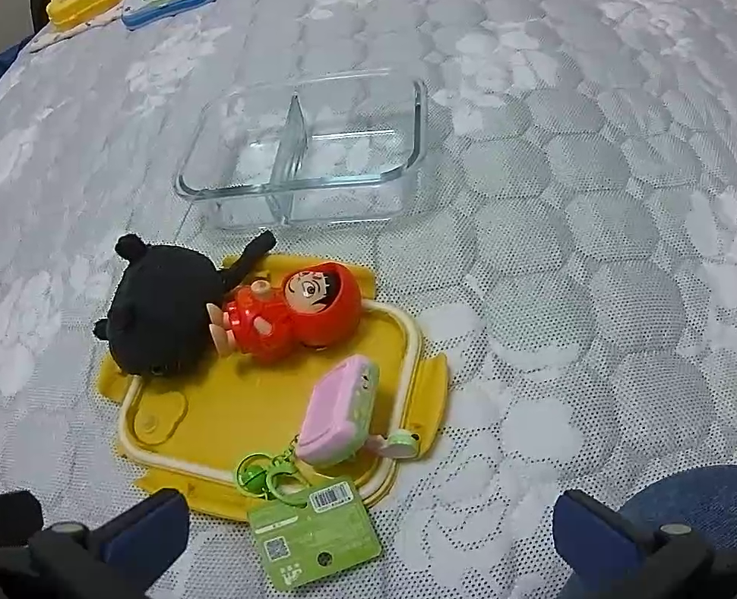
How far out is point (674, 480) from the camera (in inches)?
8.36

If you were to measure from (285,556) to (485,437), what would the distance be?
0.428ft

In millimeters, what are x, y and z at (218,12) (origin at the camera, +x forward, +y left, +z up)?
(711, 209, 413)

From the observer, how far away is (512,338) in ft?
1.144

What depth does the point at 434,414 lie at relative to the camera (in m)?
0.313

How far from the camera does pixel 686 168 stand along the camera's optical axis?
417 millimetres

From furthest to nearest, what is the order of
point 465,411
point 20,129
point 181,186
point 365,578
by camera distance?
point 20,129 → point 181,186 → point 465,411 → point 365,578

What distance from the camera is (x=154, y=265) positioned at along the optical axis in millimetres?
336

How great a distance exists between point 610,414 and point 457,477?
3.90 inches

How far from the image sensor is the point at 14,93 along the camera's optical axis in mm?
712

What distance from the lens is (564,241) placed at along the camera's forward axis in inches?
15.32

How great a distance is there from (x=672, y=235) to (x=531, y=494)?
0.749 feet

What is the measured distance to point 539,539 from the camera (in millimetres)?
273

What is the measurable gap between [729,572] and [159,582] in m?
0.312

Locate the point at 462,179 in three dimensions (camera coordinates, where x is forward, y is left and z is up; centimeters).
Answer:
(43.9, -7.4, 9.6)

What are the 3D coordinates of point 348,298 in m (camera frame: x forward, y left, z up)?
(0.337, 0.012, 0.001)

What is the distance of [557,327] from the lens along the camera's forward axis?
34.8 cm

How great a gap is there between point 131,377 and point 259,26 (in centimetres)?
49.7

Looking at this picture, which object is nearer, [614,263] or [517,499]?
[517,499]

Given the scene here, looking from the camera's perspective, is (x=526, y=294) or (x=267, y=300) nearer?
(x=267, y=300)

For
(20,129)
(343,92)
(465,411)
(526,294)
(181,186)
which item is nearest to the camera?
(465,411)

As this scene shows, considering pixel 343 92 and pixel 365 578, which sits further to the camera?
pixel 343 92

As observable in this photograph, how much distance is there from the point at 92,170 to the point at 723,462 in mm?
607
